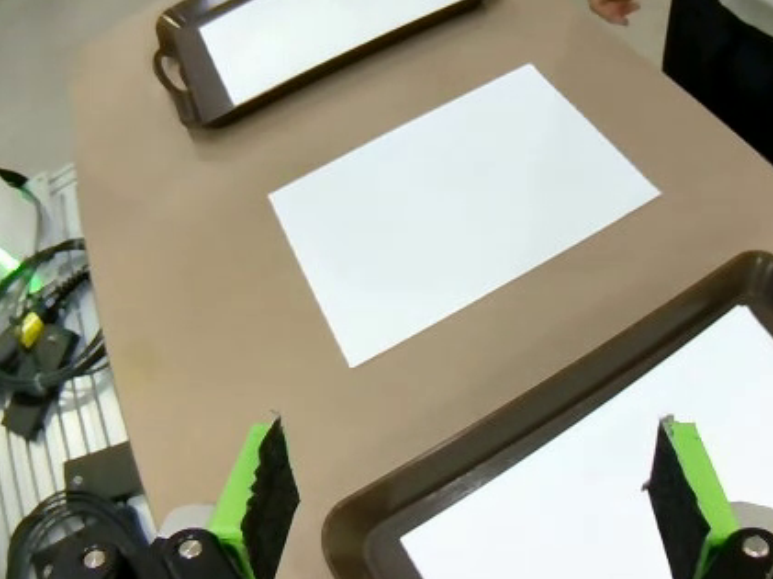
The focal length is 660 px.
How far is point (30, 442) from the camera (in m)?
0.646
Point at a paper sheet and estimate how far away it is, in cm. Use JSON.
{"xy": [472, 193], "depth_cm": 57.9}
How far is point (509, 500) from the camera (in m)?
0.420
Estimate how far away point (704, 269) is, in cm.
50.4
